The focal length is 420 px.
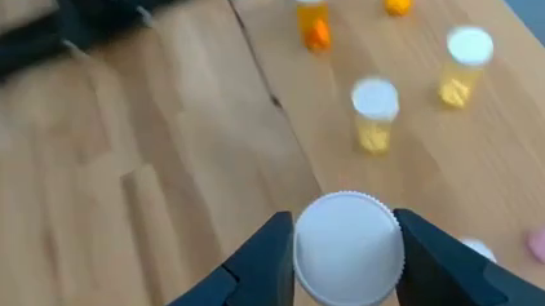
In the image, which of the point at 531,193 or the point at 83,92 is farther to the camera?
the point at 83,92

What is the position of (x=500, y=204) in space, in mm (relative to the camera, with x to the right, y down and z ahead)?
(148, 34, 260)

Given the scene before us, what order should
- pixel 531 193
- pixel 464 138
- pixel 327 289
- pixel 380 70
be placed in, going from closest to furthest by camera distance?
pixel 327 289
pixel 531 193
pixel 464 138
pixel 380 70

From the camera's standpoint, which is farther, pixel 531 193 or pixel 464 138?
pixel 464 138

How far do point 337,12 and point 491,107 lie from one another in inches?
5.75

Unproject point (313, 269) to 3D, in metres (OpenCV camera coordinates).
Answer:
(0.009, 0.026, 0.092)

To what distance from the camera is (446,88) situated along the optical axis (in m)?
0.29

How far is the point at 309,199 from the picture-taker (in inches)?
17.49

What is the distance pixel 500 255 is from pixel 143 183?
379mm

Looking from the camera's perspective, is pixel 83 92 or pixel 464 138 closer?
pixel 464 138

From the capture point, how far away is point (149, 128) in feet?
1.71

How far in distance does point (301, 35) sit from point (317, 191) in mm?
173

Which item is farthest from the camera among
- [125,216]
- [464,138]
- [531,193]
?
[125,216]

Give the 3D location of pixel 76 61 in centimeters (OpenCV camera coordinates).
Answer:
(-26.4, -12.5, 58.9)

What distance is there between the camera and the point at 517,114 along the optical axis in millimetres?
280

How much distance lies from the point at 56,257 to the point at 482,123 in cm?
45.4

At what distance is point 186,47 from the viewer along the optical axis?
559 millimetres

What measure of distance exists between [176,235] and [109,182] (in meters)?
0.11

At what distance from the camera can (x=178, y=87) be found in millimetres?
536

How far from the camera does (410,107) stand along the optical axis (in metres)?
0.30

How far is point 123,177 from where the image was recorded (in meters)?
0.50

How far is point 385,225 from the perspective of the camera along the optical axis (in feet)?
0.30

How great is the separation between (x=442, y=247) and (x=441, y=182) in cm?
21.2
